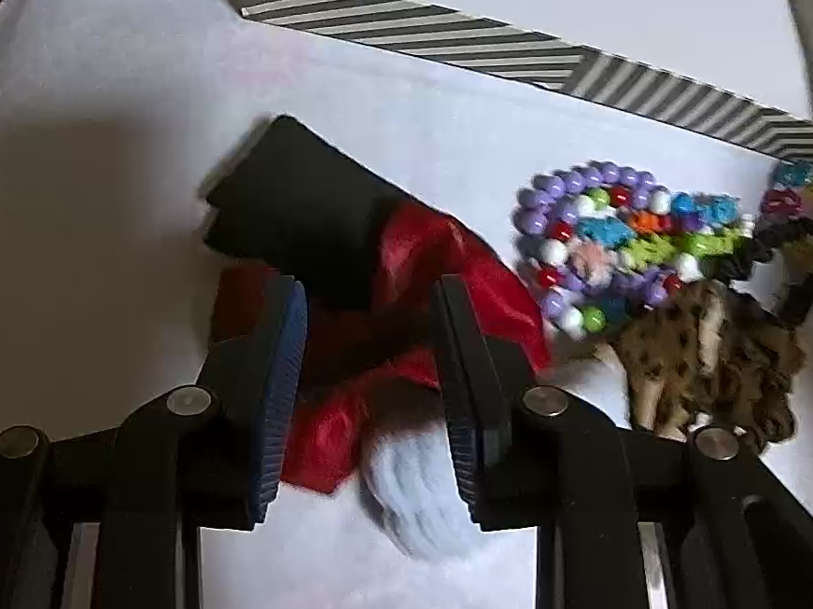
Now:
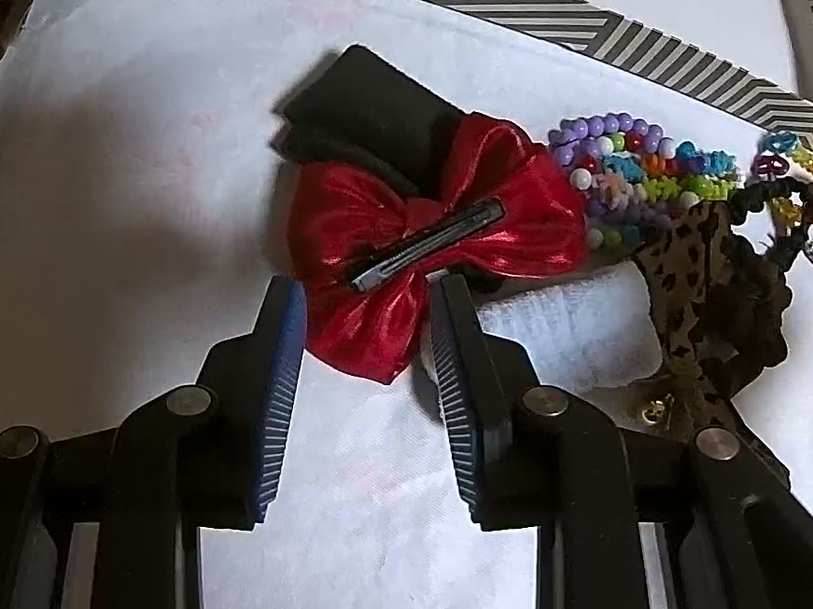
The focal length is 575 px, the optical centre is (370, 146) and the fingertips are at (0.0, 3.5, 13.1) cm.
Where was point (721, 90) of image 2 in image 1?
[723, 122]
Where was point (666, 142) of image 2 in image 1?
[658, 192]
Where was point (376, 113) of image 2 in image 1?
[304, 202]
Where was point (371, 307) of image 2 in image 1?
[304, 420]
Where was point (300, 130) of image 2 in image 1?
[224, 219]
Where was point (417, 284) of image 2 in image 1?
[351, 403]
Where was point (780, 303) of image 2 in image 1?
[791, 367]
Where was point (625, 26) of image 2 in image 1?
[605, 61]
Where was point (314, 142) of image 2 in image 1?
[236, 236]
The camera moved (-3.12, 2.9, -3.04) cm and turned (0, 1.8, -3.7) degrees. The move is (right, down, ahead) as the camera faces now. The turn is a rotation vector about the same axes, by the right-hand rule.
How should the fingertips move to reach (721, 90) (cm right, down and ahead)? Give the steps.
Match in image 1: (723, 122)
Lens distortion: too large to triangulate
Estimated depth: about 26.4 cm
Right of the camera: about 18.7 cm
Down from the camera: about -3.0 cm
From the fingertips = (right, down, depth) - fingertips = (18.7, -3.0, 26.4) - (0.0, 3.5, 13.1) = (18.7, -6.5, 13.3) cm
Would the fingertips close on that exact spot? no
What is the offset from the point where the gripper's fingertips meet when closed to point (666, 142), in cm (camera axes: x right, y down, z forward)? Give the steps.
Match in image 1: (658, 192)
Lens distortion: too large to triangulate
Estimated depth: about 24.5 cm
Right of the camera: about 13.9 cm
Down from the camera: about -0.2 cm
From the fingertips = (right, down, depth) - fingertips = (13.9, -0.2, 24.5) - (0.0, 3.5, 13.1) = (13.9, -3.7, 11.4) cm
Would the fingertips close on that exact spot? no
